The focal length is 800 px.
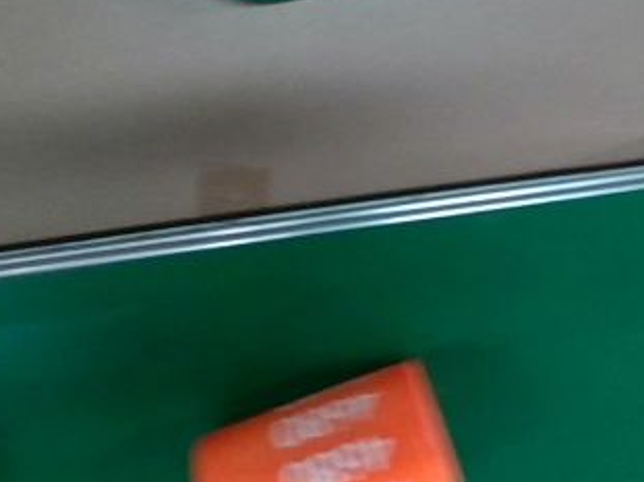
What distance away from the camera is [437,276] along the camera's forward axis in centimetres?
27.9

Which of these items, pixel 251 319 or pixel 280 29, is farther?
pixel 280 29

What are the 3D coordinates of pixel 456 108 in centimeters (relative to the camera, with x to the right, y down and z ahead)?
(5.6, -5.5, 33.1)

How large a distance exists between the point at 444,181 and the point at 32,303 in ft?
0.554

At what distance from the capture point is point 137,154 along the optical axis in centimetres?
33.2

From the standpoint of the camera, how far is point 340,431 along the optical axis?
0.860ft

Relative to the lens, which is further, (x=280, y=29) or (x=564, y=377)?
(x=280, y=29)

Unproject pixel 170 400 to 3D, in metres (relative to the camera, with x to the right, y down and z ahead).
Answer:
(-0.053, 0.057, 0.288)

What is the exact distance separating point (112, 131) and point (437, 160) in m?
0.133

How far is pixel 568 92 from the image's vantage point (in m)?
0.330

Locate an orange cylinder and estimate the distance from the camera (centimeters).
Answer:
[326,464], 25.9 centimeters

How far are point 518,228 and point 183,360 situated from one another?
0.413ft

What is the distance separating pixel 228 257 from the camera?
27.4 centimetres

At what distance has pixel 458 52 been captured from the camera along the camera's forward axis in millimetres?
324

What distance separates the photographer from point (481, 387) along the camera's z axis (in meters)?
0.292

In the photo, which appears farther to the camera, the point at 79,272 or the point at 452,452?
the point at 452,452

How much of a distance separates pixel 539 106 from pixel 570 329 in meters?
0.099

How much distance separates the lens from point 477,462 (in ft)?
0.986
